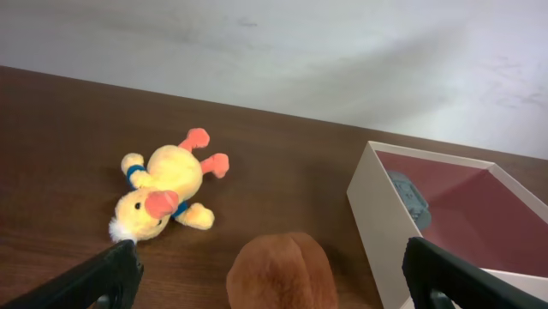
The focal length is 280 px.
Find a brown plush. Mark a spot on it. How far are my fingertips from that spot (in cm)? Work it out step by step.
Where the fingertips would meet: pixel (272, 253), depth ≈ 9.5 cm
Brown plush: pixel (280, 275), depth ≈ 18.9 cm
Ahead = object depth - fingertip depth = 18.9 - 9.5 = 9.4 cm
Right of the fingertips ≈ 0.5 cm
Down from the fingertips ≈ 4.8 cm
Total distance = √(ahead² + right² + down²) = √(9.4² + 0.5² + 4.8²) = 10.6 cm
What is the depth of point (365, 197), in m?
0.357
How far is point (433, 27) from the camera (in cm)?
54.5
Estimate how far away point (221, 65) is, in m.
0.575
